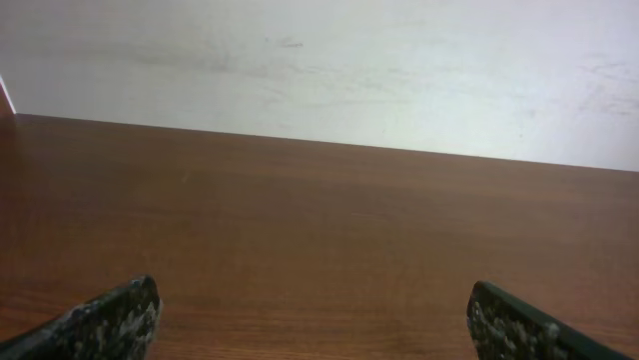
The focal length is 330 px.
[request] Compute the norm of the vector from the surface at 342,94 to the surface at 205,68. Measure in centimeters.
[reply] Estimated: 24.5cm.
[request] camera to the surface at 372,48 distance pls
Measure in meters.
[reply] Roughly 0.545m from the viewpoint.
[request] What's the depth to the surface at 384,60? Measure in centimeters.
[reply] It's about 55.5cm away.
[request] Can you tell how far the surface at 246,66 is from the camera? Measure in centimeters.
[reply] Around 56.0cm.
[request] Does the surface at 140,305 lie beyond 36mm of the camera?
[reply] Yep.
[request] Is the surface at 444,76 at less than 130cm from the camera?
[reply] Yep.
